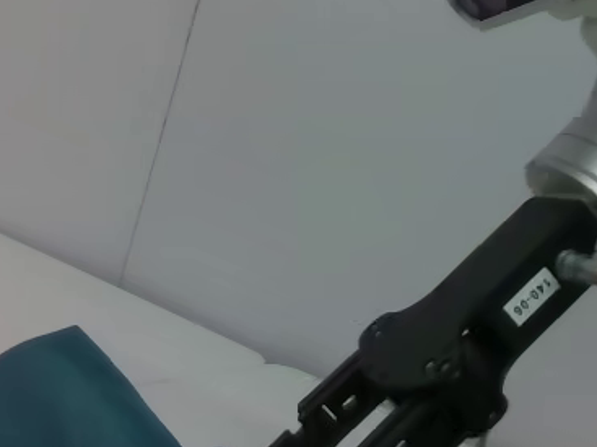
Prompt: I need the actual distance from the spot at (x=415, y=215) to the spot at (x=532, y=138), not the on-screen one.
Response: About 4.5 inches, straight-line.

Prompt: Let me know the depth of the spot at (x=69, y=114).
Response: Roughly 39.5 inches.

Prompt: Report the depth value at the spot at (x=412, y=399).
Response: 16.1 inches or so.

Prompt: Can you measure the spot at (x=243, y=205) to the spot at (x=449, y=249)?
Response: Just about 7.9 inches.

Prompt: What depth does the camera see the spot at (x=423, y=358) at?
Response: Looks like 16.0 inches.

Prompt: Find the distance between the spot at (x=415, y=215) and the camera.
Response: It's about 32.4 inches away.

